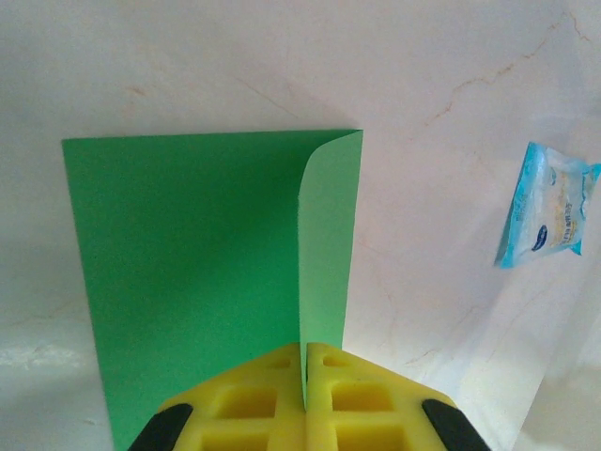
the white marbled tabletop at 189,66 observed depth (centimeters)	9.3
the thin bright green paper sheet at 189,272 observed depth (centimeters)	10.7
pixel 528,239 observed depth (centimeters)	28.4
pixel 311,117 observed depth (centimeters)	12.3
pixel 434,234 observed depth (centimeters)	20.3
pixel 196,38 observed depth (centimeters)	9.2
